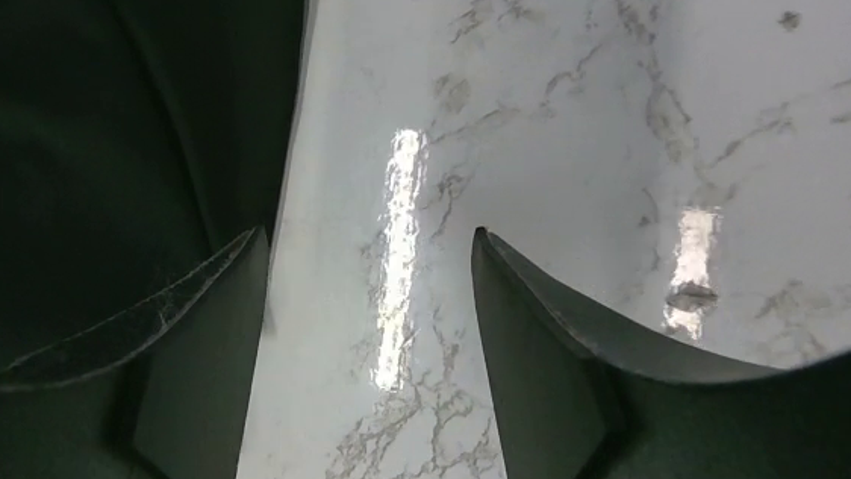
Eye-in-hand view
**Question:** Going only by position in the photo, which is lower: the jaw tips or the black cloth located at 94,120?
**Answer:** The jaw tips

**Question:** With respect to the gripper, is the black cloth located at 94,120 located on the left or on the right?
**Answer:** Left

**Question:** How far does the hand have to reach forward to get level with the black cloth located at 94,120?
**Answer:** 82 mm

